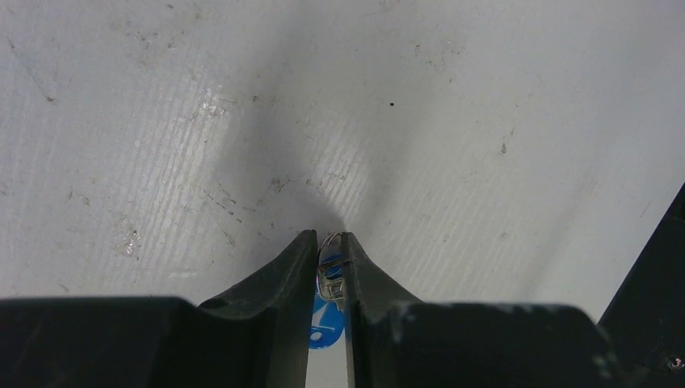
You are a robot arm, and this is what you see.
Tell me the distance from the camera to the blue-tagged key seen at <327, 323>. 16.4cm.
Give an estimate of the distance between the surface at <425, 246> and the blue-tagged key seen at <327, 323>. 5.9cm.
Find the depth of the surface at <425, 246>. 16.6cm.
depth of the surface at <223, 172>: 13.7cm.
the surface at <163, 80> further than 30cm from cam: No.
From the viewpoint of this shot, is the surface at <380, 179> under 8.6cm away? No.
